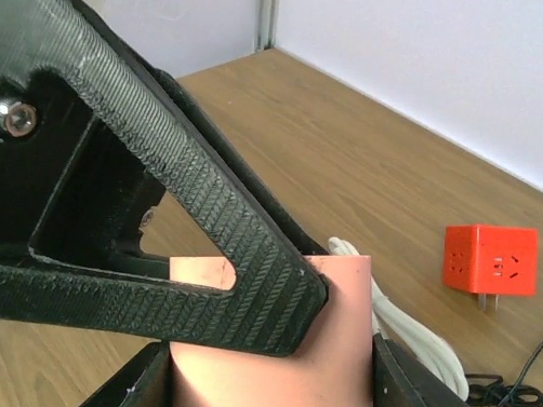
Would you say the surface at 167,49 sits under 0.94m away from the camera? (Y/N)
Y.
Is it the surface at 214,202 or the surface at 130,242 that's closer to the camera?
The surface at 214,202.
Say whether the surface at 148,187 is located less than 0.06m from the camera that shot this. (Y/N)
N.
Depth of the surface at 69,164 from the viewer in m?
0.092m.
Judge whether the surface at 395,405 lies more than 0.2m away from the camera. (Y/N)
N.
